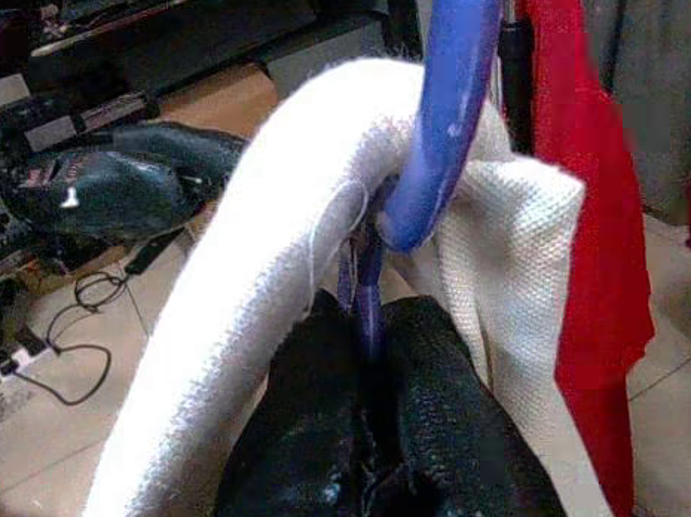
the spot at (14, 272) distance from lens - 7.4 inches
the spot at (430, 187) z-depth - 2.6 inches
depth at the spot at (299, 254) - 2.5 inches
